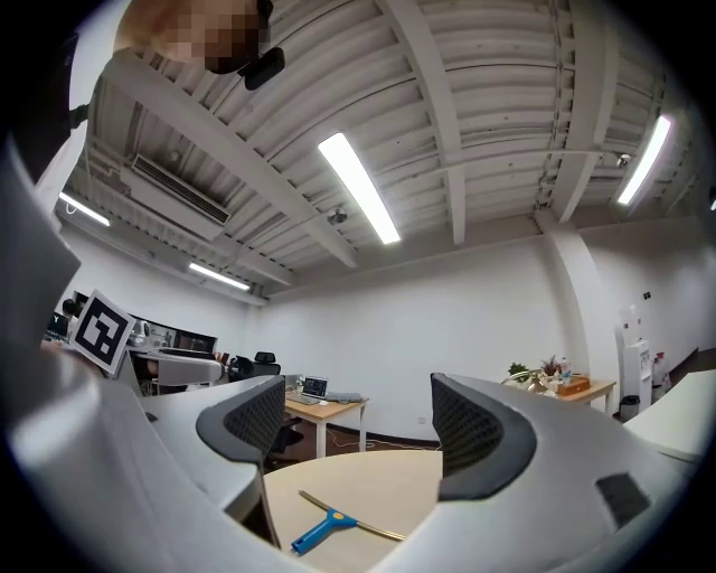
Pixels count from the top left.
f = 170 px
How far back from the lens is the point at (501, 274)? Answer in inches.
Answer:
That's 76.9 in.
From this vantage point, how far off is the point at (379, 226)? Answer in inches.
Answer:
It's 64.3 in away.
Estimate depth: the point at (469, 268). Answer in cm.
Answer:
Roughly 220.1 cm from the viewpoint.
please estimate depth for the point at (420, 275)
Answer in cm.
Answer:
252.2 cm from the camera.
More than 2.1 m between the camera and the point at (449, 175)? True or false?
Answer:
False.
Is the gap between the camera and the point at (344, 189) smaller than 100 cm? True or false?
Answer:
False.
